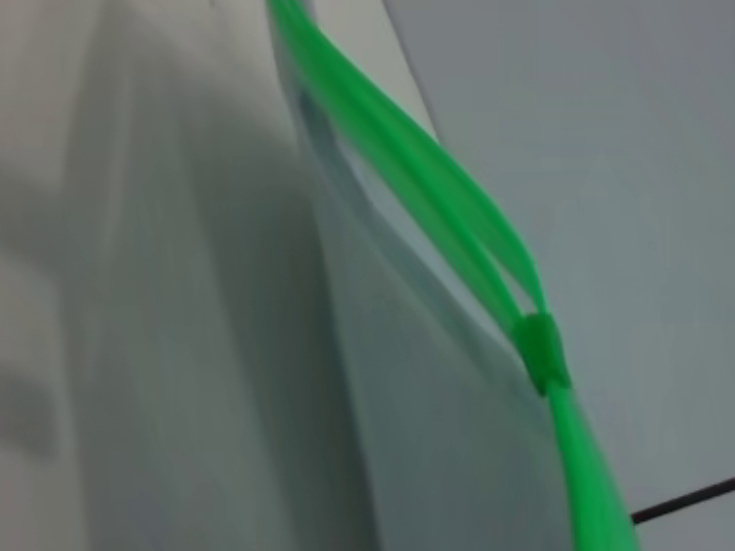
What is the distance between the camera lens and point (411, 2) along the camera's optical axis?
516 millimetres

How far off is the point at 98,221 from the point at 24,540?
94 millimetres

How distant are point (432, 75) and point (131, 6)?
16.6 centimetres

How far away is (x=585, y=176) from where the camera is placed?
0.458m

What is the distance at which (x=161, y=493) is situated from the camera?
30.5 cm

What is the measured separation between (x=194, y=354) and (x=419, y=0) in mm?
240

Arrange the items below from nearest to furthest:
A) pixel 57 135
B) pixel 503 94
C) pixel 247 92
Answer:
pixel 57 135 < pixel 247 92 < pixel 503 94

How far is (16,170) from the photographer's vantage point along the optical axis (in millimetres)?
315

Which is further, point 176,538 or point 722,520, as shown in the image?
point 722,520

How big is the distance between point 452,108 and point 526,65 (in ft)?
0.130

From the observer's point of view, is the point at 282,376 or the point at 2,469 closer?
the point at 2,469

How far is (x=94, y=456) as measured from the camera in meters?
0.295

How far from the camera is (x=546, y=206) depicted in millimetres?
470

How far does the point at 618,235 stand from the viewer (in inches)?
17.60

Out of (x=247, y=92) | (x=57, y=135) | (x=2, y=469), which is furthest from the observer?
(x=247, y=92)

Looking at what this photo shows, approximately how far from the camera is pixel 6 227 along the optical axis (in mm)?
305

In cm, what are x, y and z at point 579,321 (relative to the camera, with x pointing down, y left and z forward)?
(1.8, -8.2, 45.8)

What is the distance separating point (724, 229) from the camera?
1.369 ft

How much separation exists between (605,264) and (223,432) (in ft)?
0.605

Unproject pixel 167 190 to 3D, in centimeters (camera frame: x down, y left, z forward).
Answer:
(-2.5, 6.0, 35.4)

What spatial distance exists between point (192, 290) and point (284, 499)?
2.60 inches

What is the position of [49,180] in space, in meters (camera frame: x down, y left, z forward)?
(-0.026, 0.086, 0.322)
